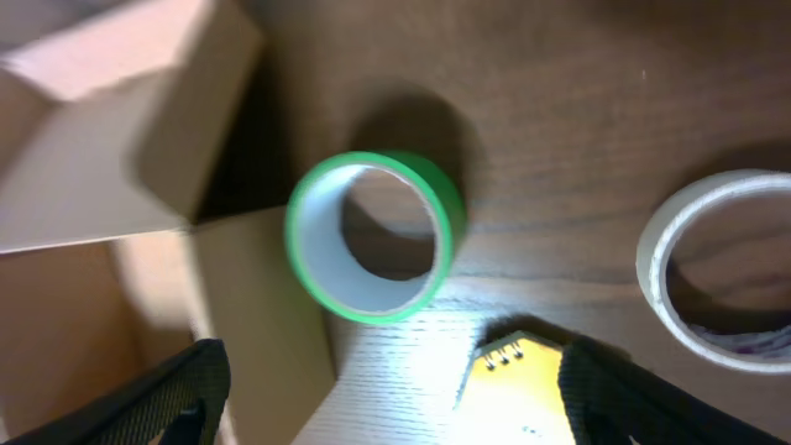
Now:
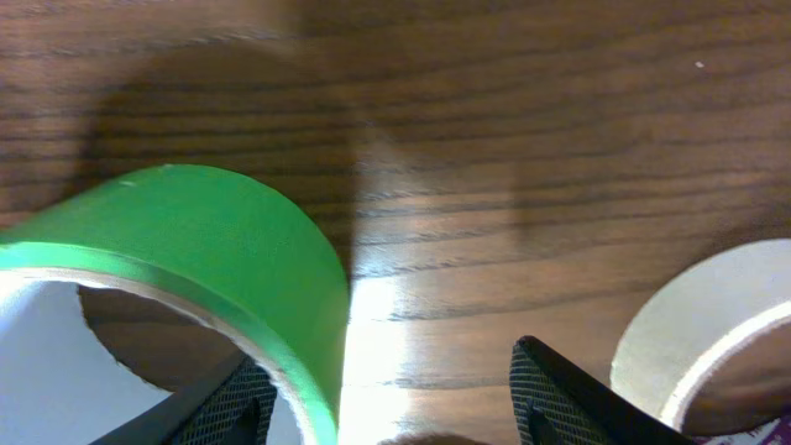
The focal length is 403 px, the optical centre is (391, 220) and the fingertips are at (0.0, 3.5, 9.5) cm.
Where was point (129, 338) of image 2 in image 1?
[357, 241]
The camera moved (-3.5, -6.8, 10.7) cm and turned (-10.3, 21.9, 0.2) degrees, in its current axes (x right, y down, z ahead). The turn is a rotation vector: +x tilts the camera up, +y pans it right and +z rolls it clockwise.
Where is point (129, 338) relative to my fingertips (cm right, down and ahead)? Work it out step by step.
Match in image 1: (357, 241)
Lens distortion: small
With the camera's turn undone = (357, 241) rotated by (10.3, -21.9, -0.2) degrees = (187, 166)
Parallax in y = 166 − 338 = -172 px
Pixels from centre = 166 − 220 = -54 px
Depth = (focal length × move down − pixels from centre × move ahead) / parallax = (403 × (-6.8) − (-54) × 10.7) / (-172) = (-2740.4 − (-577.8)) / (-172) = -2162.6 / (-172) = 12.6 cm
Right of the camera = (x − centre x) × depth / focal length = (129 − 391) × 12.6 / 403 = -8.2 cm
Down from the camera = (y − centre y) × depth / focal length = (338 − 220) × 12.6 / 403 = 3.7 cm
From the fingertips = (right, down, depth) − fingertips = (-8.2, 3.7, 12.6) − (0.0, 3.5, 9.5) = (-8.2, 0.2, 3.1) cm
Between the fingers? no
